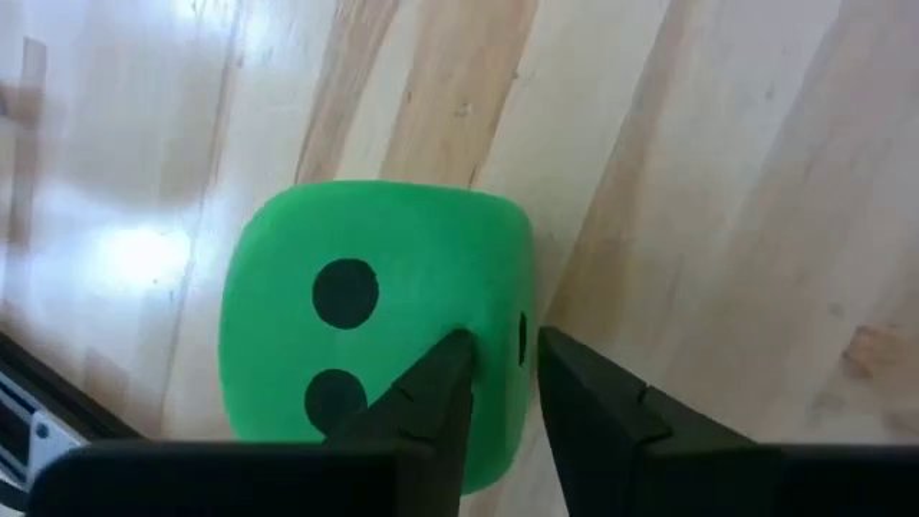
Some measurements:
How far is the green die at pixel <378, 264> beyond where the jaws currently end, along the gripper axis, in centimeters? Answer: 1.1 centimeters.
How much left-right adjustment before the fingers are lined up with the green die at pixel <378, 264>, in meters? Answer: 0.031 meters left.
